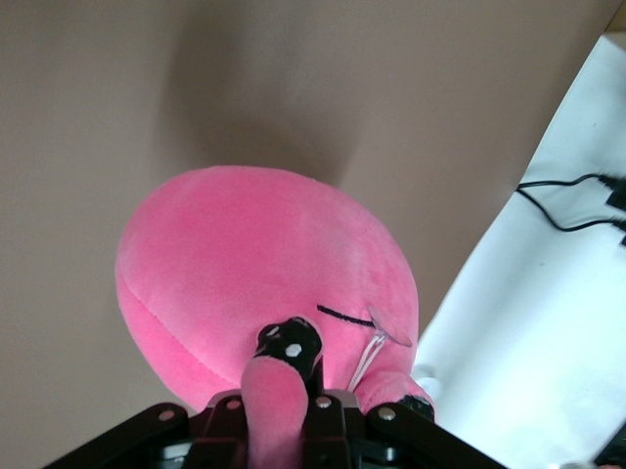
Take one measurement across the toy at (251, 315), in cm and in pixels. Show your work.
Actual size ~ 16.3 cm
Opposite edges: (146, 358), (402, 254)
Size in pixels = sqrt((402 - 146)**2 + (358 - 254)**2) = 276 px
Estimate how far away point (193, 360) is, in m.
0.186
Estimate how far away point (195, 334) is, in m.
0.187
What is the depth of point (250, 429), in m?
0.104
